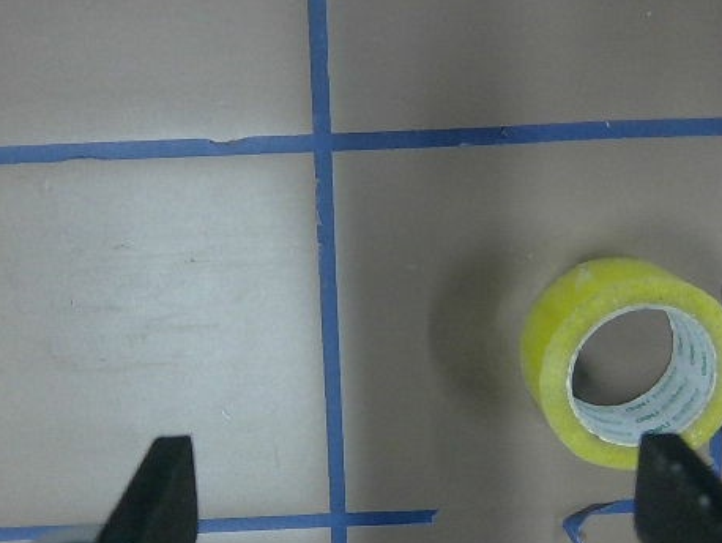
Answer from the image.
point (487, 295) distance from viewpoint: 17.1 inches
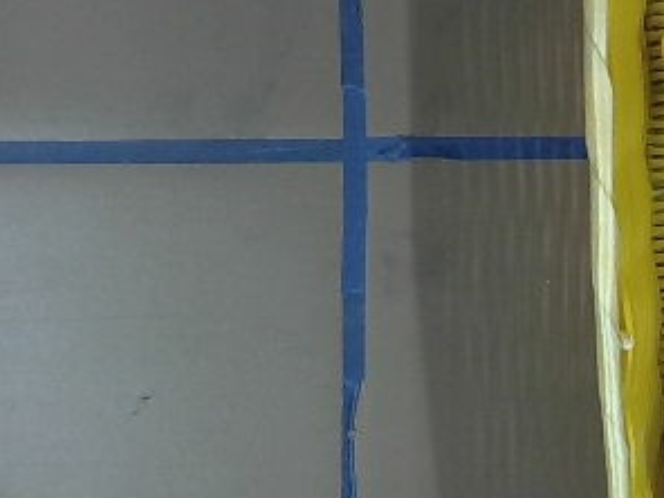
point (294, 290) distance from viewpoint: 17.5 inches
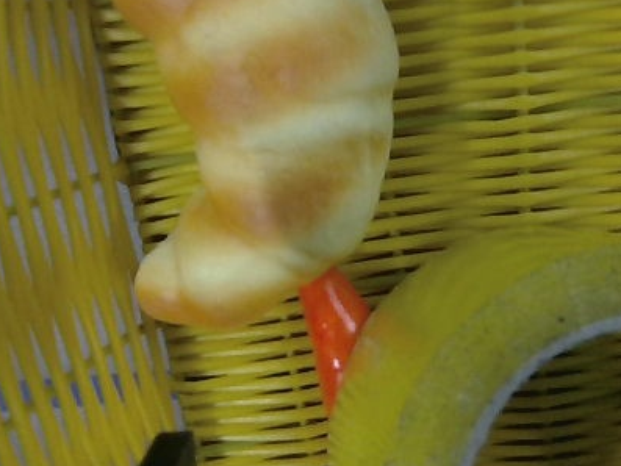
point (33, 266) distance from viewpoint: 6.7 inches
